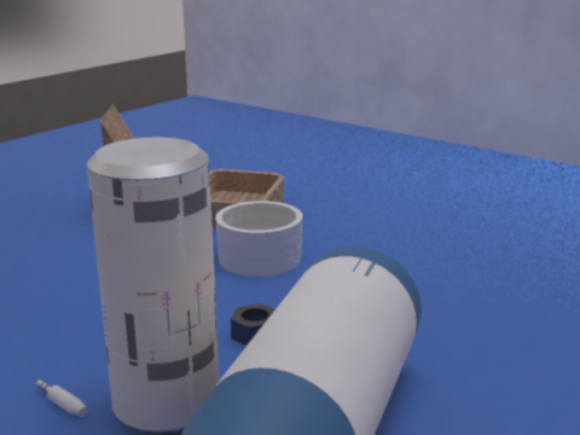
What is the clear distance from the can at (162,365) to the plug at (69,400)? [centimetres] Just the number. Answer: 1.2
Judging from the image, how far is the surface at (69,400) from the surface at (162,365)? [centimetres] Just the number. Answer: 6.5
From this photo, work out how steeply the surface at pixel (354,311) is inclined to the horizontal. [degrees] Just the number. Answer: 24
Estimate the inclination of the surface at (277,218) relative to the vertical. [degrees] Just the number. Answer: 1
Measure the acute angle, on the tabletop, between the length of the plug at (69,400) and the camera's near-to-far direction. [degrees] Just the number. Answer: 48
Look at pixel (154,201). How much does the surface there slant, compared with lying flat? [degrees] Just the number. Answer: 90
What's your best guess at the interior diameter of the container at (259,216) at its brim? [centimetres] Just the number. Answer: 5.3
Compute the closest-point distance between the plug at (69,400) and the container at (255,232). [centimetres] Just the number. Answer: 16.5
